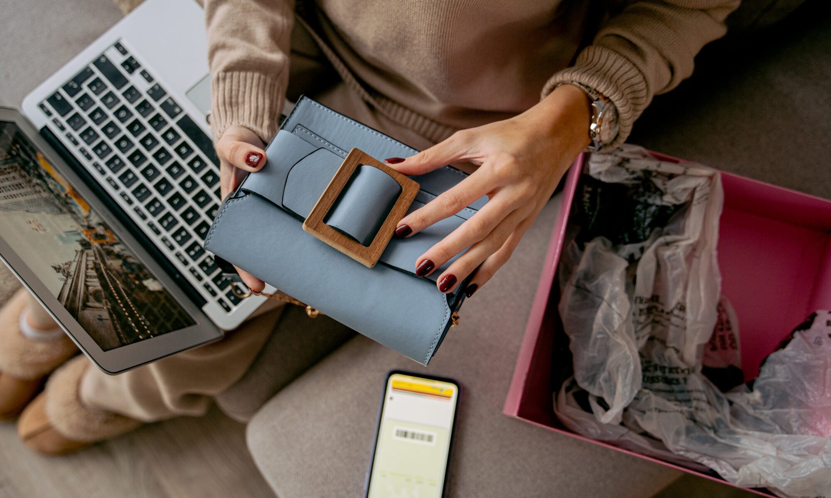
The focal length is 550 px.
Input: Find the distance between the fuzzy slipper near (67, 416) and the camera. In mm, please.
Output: 758 millimetres
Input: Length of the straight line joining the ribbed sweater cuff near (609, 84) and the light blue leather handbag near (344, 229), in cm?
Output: 26.3 centimetres
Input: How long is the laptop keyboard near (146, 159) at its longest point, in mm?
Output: 280 millimetres
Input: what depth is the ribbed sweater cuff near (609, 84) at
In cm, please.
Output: 46.8 centimetres
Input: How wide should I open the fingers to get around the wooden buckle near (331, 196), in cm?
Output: 7.1 centimetres
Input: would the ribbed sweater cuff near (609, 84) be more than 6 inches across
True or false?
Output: false
